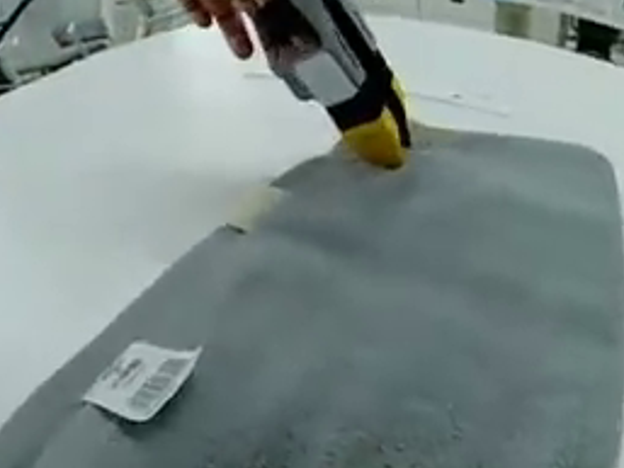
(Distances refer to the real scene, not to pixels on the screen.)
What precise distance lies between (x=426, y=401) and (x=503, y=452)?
2.9 centimetres

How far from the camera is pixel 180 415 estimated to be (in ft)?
0.486

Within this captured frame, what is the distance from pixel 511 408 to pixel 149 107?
1.516 feet

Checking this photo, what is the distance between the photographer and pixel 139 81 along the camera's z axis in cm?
62.6

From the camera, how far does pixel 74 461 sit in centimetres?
13.4

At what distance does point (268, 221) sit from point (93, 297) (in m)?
0.091

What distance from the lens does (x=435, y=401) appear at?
0.490 ft

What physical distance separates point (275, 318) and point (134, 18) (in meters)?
2.731

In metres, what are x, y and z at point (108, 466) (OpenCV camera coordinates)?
(-0.062, 0.067, 0.133)

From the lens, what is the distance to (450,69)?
0.623m

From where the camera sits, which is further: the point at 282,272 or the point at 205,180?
the point at 205,180

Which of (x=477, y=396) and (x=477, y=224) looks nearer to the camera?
(x=477, y=396)

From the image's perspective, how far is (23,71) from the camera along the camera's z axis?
8.227 ft

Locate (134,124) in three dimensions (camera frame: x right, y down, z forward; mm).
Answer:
(-161, -110, 456)

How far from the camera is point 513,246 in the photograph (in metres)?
0.224

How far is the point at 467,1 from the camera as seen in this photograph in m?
2.393

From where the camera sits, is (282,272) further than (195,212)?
No

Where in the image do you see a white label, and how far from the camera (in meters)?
(139, 379), 0.161 meters
